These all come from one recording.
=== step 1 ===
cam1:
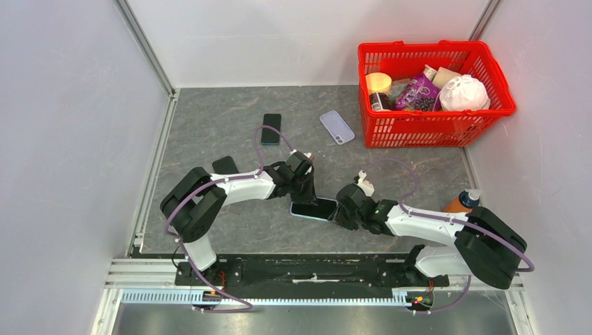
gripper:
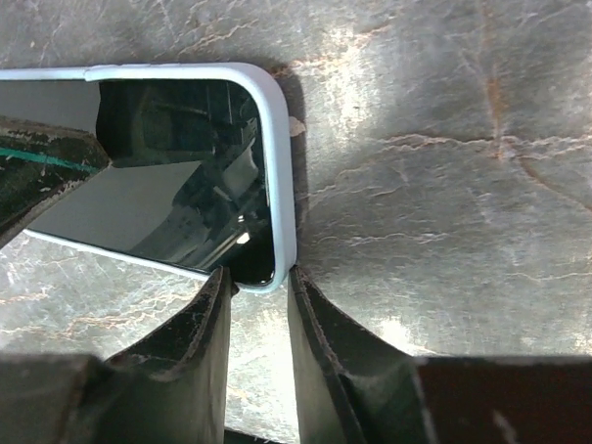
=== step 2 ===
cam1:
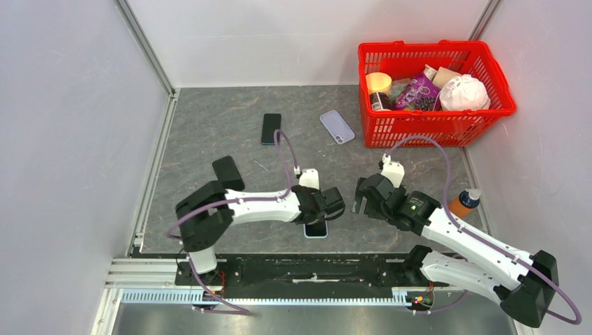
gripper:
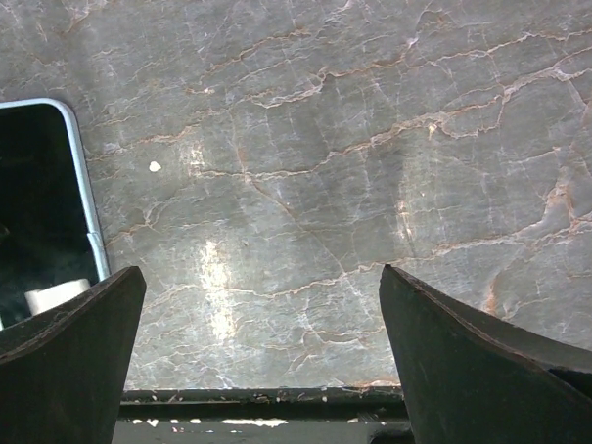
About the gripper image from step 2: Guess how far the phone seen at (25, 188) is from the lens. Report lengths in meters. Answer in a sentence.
It's roughly 0.250m from the lens.

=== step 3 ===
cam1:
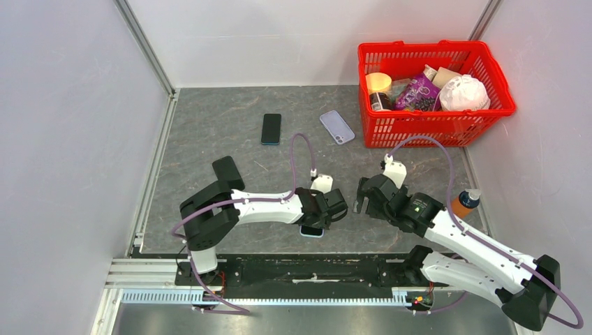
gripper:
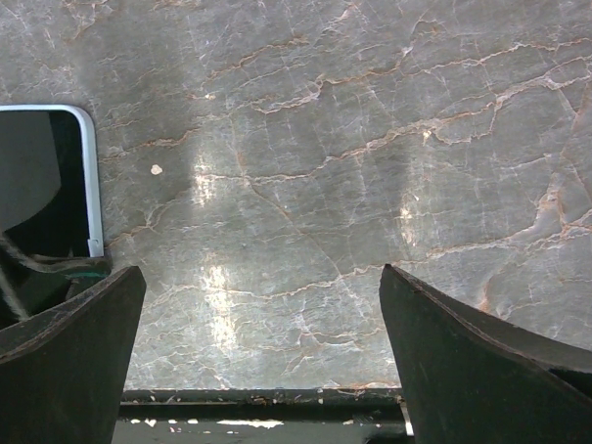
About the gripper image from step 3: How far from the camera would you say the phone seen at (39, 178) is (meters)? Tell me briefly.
0.257m.

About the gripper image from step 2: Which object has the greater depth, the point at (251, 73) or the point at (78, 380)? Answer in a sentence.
The point at (251, 73) is more distant.

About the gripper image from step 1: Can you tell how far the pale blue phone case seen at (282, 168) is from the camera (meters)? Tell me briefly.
Somewhere near 0.126m.

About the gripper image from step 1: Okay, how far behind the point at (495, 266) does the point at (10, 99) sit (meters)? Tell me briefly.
0.039m more distance.

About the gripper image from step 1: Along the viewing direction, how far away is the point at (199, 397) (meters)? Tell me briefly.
Approximately 0.073m.

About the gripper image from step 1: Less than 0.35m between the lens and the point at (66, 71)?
yes

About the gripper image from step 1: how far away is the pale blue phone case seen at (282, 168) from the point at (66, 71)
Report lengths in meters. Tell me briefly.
0.086m or so.

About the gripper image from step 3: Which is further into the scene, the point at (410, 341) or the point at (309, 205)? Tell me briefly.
The point at (309, 205), I'd say.

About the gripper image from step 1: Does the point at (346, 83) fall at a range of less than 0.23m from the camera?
yes

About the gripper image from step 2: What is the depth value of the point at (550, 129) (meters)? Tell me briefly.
Depth: 0.223m.

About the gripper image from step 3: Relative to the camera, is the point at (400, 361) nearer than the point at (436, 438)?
no

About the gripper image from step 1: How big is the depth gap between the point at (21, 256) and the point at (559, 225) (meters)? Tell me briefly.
Looks like 0.123m.

